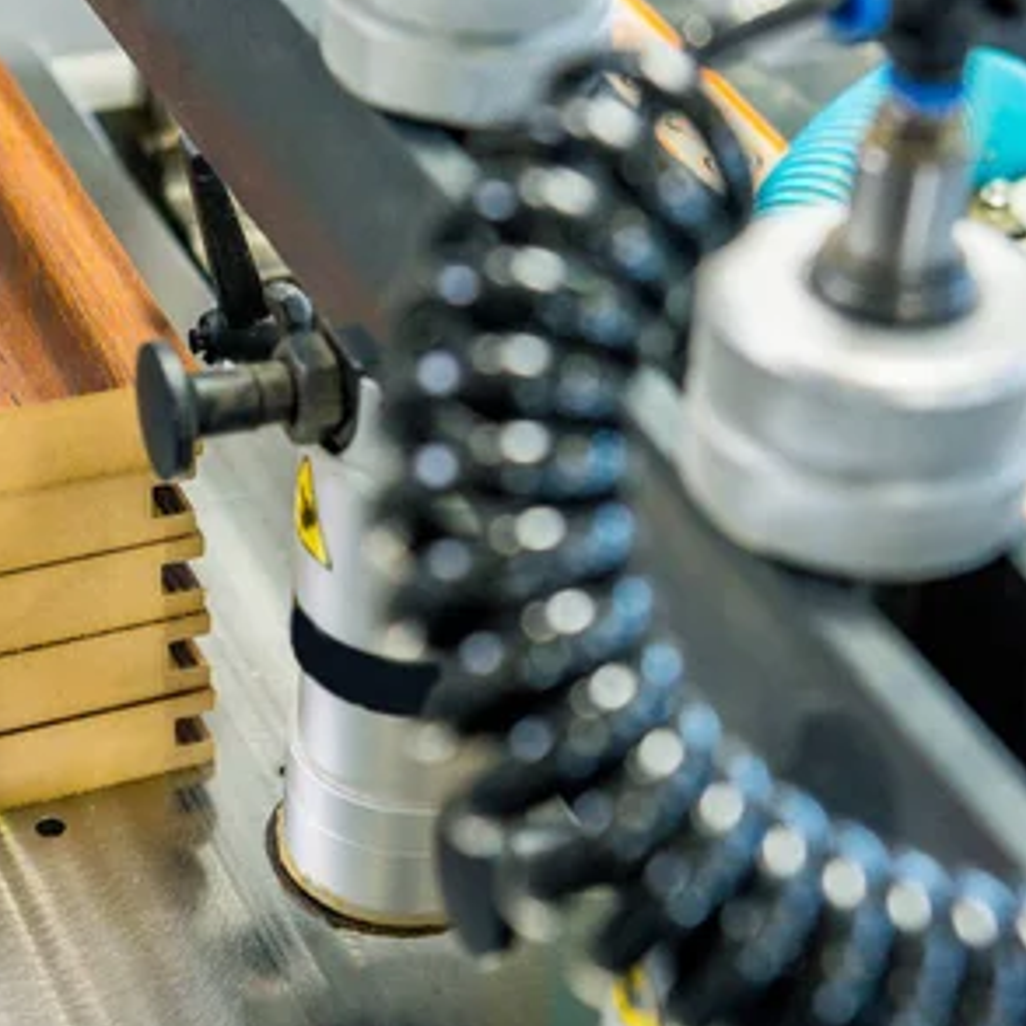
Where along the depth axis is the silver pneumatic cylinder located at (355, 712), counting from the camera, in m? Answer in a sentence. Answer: The estimated depth of the silver pneumatic cylinder located at (355, 712) from the camera is 1.146m.
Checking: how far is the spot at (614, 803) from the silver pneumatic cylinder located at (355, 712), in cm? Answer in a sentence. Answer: The direct distance between the spot at (614, 803) and the silver pneumatic cylinder located at (355, 712) works out to 35.3cm.
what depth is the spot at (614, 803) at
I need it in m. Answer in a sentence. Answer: From where the picture was taken, the spot at (614, 803) is about 0.795m away.
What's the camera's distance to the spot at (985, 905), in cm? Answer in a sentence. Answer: In camera coordinates, the spot at (985, 905) has a depth of 78.7cm.
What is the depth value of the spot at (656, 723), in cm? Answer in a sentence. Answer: Seen from the camera, the spot at (656, 723) lies at a depth of 80.4cm.
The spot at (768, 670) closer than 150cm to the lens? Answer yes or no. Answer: yes
